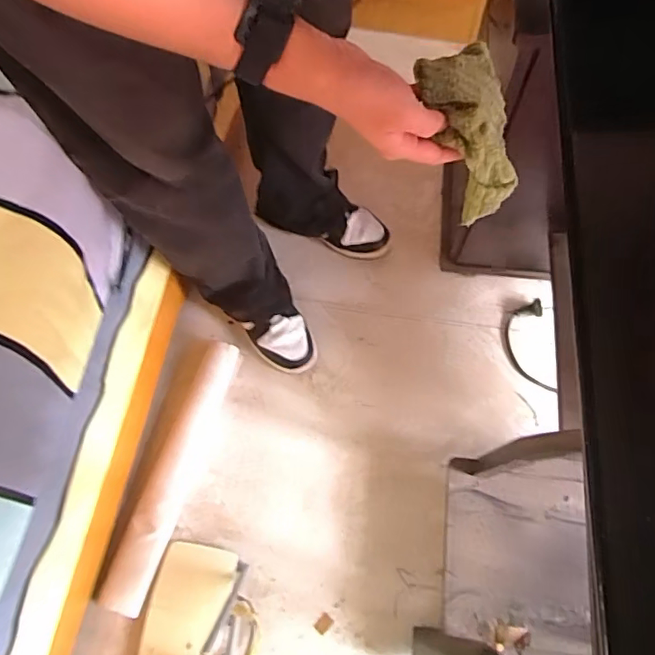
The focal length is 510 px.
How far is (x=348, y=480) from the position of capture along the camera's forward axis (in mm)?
883

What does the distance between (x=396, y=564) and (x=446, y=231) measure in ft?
1.96

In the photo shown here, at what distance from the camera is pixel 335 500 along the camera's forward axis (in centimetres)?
87.1

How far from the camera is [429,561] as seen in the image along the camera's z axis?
83.0 centimetres

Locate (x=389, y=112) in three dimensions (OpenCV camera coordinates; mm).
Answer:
(49, -170, 403)

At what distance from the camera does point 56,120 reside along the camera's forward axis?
51.8 cm

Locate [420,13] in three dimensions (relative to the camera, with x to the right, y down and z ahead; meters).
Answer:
(0.209, -0.705, 1.145)

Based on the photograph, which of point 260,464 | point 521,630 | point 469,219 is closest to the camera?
point 469,219

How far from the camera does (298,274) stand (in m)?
1.02

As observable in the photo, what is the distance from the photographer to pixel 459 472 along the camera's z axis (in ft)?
2.58

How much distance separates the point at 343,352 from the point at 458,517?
13.88 inches

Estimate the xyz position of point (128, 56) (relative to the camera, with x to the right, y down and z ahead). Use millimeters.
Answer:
(-174, -237, 446)

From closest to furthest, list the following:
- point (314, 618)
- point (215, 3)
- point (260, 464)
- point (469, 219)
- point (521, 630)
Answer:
point (215, 3) < point (469, 219) < point (521, 630) < point (314, 618) < point (260, 464)

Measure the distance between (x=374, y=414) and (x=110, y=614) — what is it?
53.3cm

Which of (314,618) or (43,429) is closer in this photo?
(43,429)

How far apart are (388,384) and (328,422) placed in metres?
0.13

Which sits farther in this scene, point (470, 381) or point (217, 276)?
point (470, 381)

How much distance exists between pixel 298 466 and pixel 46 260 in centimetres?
54.2

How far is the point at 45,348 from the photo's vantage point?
1.773 ft

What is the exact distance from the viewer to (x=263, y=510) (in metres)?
0.86

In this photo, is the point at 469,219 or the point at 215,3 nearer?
the point at 215,3

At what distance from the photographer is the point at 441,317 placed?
98.3 centimetres

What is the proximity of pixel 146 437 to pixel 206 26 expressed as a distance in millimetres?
707
